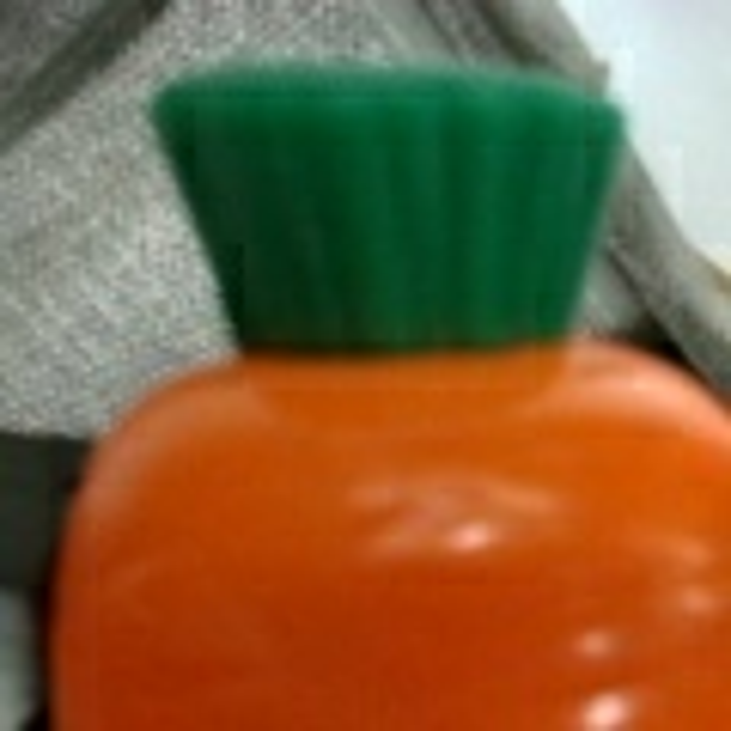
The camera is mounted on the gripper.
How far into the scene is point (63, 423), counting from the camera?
Approx. 0.165 meters
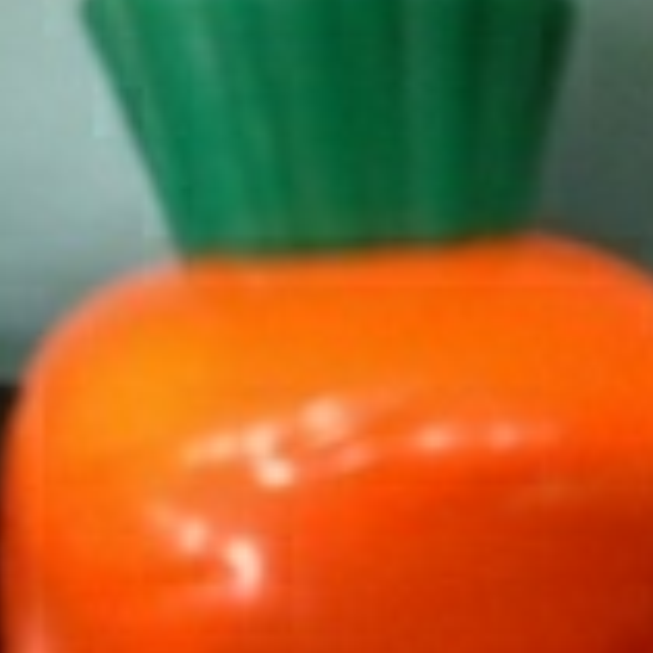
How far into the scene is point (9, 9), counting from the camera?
Approx. 0.157 meters
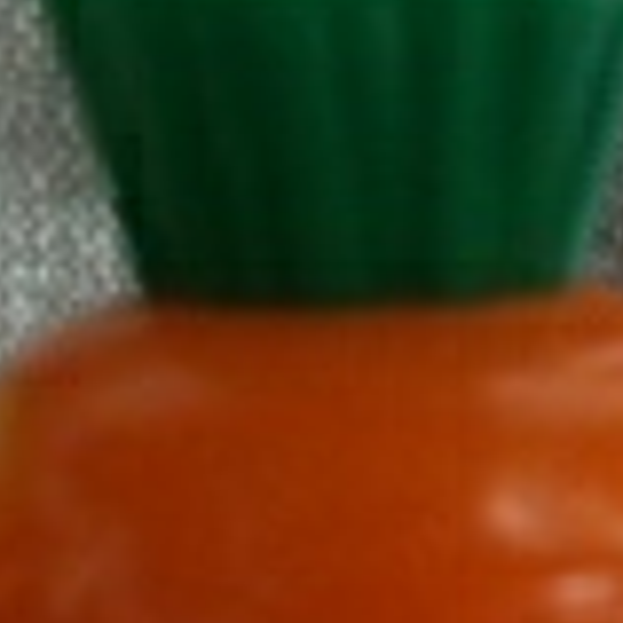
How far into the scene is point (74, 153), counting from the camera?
Approx. 0.136 meters
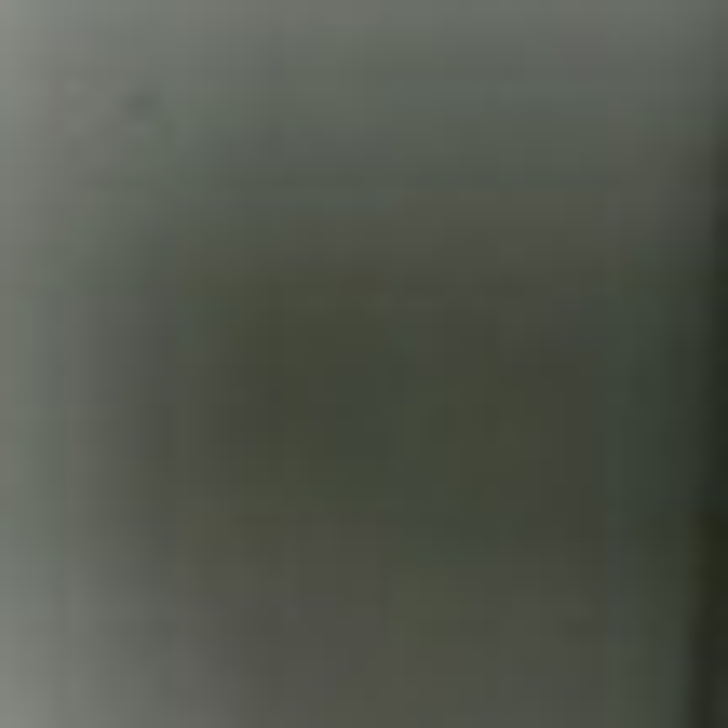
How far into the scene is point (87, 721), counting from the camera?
Approx. 0.239 meters
